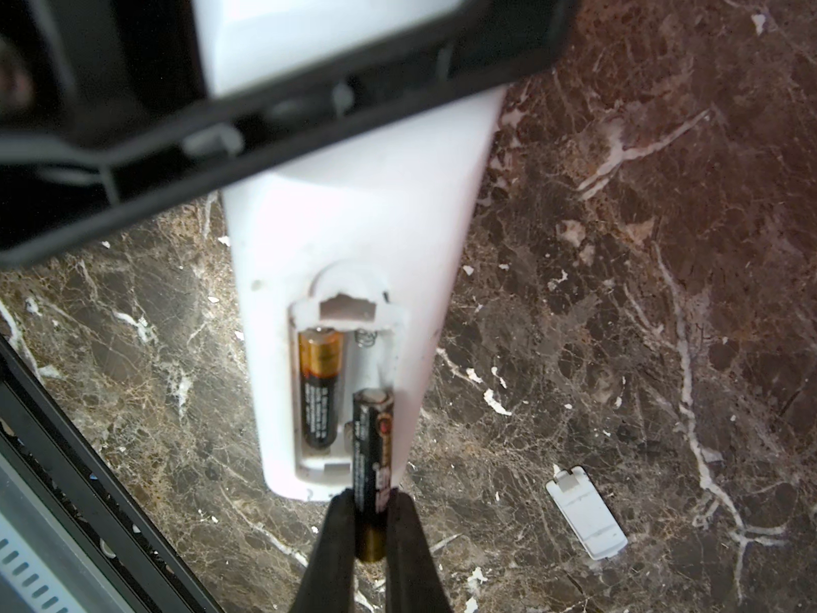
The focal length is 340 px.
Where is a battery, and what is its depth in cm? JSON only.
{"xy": [372, 401], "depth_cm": 8.5}
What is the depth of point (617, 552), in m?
0.226
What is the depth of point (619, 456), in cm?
21.4
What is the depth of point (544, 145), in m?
0.186
